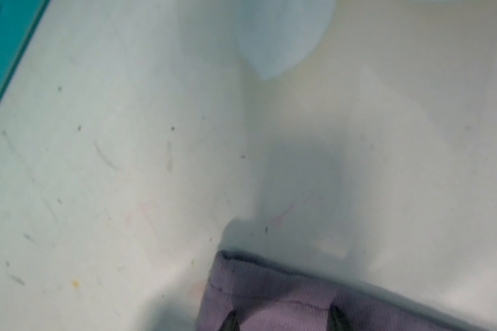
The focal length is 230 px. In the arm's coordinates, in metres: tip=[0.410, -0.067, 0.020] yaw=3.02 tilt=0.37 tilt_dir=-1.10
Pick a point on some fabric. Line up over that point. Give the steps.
Fabric: pixel (280, 302)
Spot straight below the gripper: (280, 307)
Error right in the image ≈ 0.001 m
Error up in the image ≈ 0.003 m
Image right, in the arm's axes = (cos(yaw), sin(yaw)) = (cos(3.02), sin(3.02)) = (-0.993, 0.121)
Image up, in the arm's axes = (-sin(yaw), cos(yaw)) = (-0.121, -0.993)
Move = error right * image right + error up * image up = 0.001 * (-0.993, 0.121) + 0.003 * (-0.121, -0.993) = (-0.001, -0.003) m
New position = tip + move = (0.410, -0.067) + (-0.001, -0.003) = (0.409, -0.070) m
Length of the move = sqrt((-0.001)^2 + (-0.003)^2) = 0.003 m
Lined up before moving (within 0.02 m)? 0.003 < 0.02, so yes
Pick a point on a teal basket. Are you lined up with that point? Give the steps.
Teal basket: pixel (11, 13)
Spot straight below the gripper: (280, 307)
Error right in the image ≈ -0.096 m
Error up in the image ≈ 0.112 m
Image right, in the arm's axes = (cos(yaw), sin(yaw)) = (cos(3.02), sin(3.02)) = (-0.993, 0.121)
Image up, in the arm's axes = (-sin(yaw), cos(yaw)) = (-0.121, -0.993)
Move = error right * image right + error up * image up = -0.096 * (-0.993, 0.121) + 0.112 * (-0.121, -0.993) = (0.082, -0.123) m
New position = tip + move = (0.410, -0.067) + (0.082, -0.123) = (0.492, -0.190) m
Length of the move = sqrt(0.082^2 + (-0.123)^2) = 0.148 m
Lined up (within 0.02 m)? 0.148 >= 0.02, so no
